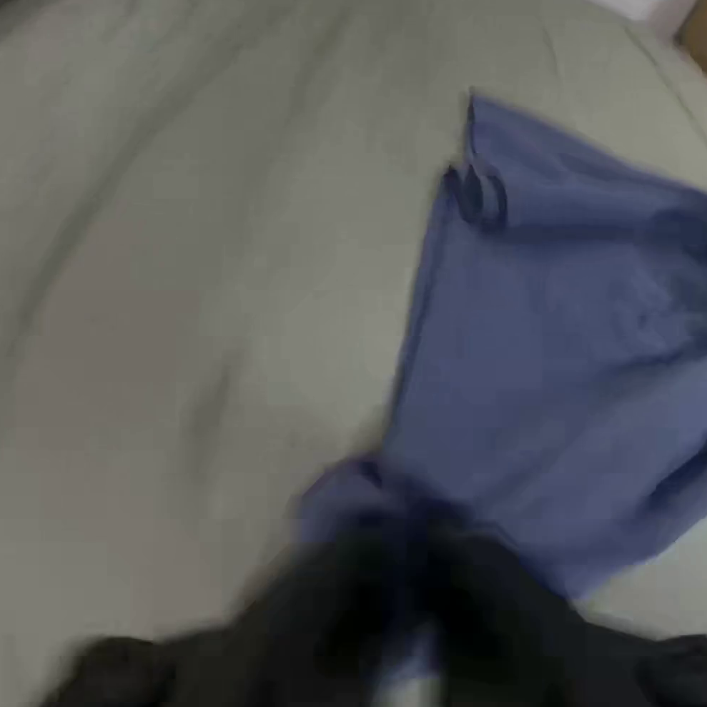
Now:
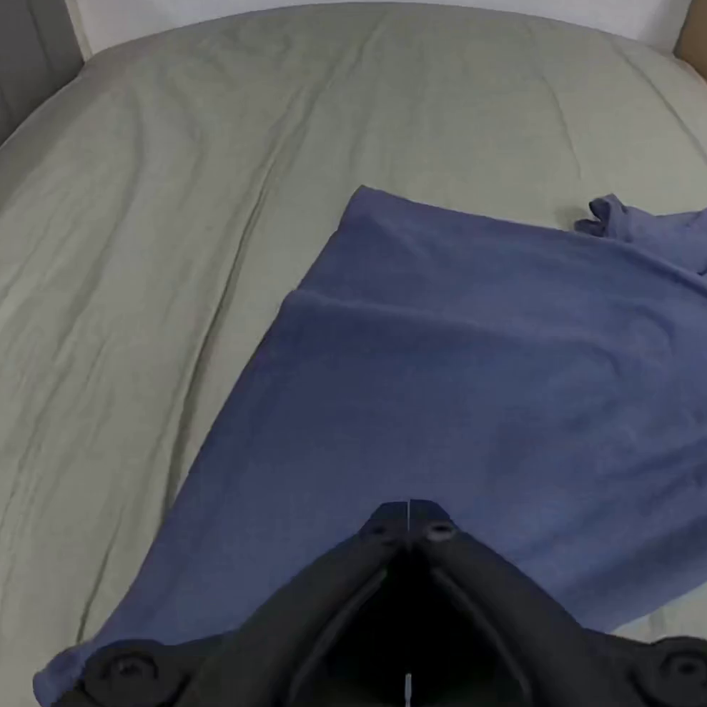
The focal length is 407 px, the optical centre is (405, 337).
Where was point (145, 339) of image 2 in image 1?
[94, 131]
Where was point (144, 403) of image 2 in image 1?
[74, 179]
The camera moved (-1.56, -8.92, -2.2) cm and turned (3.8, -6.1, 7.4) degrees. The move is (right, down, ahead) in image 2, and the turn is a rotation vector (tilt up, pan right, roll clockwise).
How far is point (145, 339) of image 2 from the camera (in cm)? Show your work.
In image 1: (94, 131)
Lens distortion: too large to triangulate
Depth by eye ~ 22.6 cm
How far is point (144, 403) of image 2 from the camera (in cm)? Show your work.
In image 1: (74, 179)
Lens distortion: too large to triangulate
Depth by eye ~ 20.4 cm
